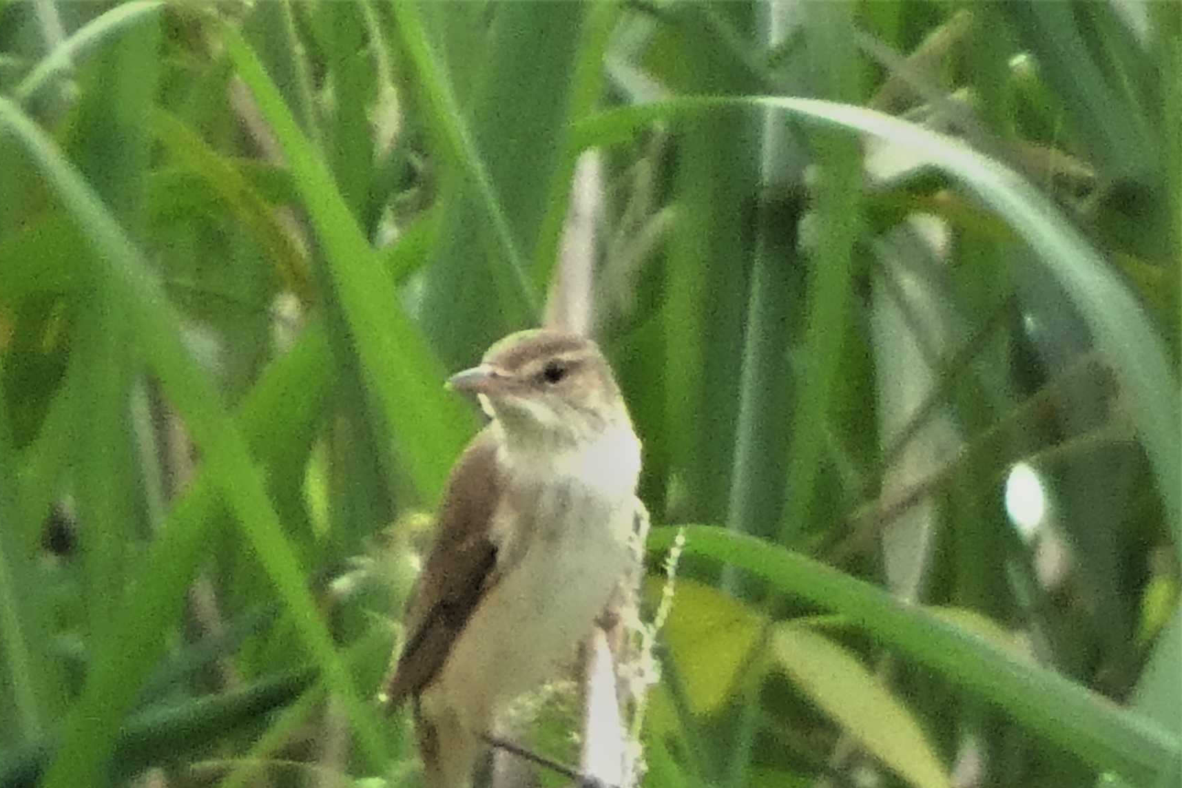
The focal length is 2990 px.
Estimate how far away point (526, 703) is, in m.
0.87
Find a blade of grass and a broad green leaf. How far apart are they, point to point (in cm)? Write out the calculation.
Blade of grass: at (366, 298), depth ~ 75.6 cm
Broad green leaf: at (864, 709), depth ~ 82.9 cm
Gap across the image ~ 17.3 cm
Depth gap = 82.9 - 75.6 = 7.3 cm
Total distance = sqrt(gap across the image**2 + depth gap**2) = sqrt(17.3**2 + 7.3**2) = 18.8 cm
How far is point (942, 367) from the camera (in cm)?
93.4
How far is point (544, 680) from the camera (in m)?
0.88
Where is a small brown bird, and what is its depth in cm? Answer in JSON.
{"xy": [514, 567], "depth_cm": 89.2}
